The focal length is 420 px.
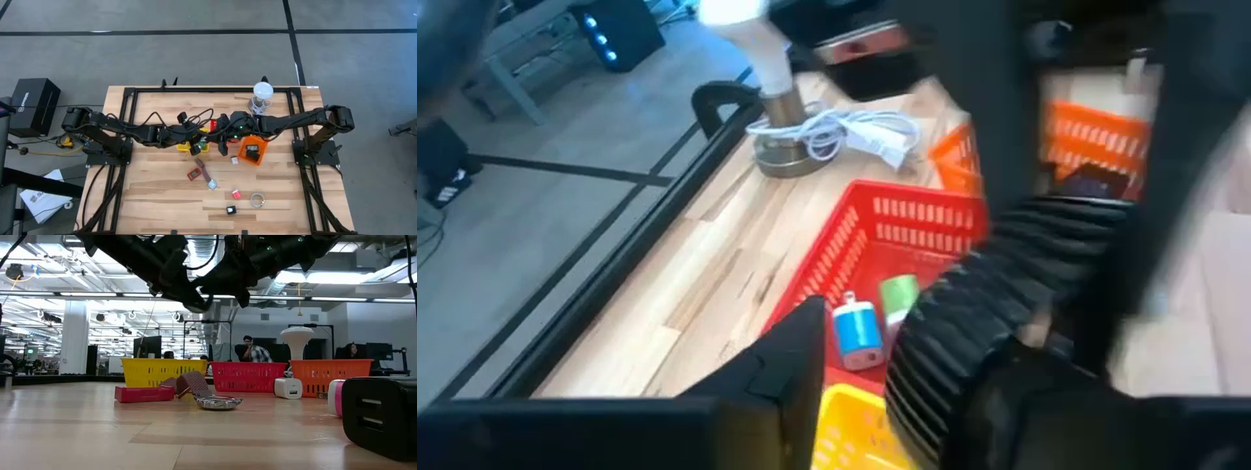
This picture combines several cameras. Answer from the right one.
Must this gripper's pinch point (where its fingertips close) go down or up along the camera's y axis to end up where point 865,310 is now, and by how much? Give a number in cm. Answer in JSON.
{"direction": "down", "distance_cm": 2.7}

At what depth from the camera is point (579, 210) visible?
2005 millimetres

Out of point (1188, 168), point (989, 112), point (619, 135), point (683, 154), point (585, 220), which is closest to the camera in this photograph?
point (1188, 168)

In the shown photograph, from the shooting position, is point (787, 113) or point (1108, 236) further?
point (787, 113)

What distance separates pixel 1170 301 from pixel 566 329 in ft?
1.482

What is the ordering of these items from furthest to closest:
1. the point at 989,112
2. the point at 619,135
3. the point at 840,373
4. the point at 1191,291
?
the point at 619,135 → the point at 1191,291 → the point at 840,373 → the point at 989,112

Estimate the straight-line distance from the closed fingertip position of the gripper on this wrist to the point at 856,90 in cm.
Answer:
9.3

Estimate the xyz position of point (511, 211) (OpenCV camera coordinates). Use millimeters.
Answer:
(-1668, -140, 2142)

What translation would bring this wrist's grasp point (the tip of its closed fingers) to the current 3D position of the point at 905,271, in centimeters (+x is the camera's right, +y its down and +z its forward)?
(4.3, 0.5, 21.9)

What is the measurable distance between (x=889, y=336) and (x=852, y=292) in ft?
0.129

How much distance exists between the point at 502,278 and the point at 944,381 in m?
2.253

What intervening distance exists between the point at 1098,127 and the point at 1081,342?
0.312 meters

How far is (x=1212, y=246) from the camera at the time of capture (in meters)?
0.286

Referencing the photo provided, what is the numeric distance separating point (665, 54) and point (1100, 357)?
3.633 m

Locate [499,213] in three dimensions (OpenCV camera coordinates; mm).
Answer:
(-1742, -134, 2158)

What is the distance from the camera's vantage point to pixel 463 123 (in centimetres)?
305.5

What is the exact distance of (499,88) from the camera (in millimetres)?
3041

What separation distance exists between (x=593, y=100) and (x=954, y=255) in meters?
3.220

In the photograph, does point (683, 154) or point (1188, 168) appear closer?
point (1188, 168)

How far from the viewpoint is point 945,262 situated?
324mm

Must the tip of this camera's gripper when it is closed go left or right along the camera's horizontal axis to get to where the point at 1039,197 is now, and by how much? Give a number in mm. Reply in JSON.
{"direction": "right", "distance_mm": 28}

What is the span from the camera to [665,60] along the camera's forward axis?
10.059 ft

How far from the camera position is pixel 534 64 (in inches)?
118.19

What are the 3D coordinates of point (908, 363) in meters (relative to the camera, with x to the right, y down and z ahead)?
(0.013, 0.022, 0.076)

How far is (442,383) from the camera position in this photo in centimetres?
146.7

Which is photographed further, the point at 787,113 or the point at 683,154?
the point at 683,154

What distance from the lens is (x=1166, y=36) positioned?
0.071 metres
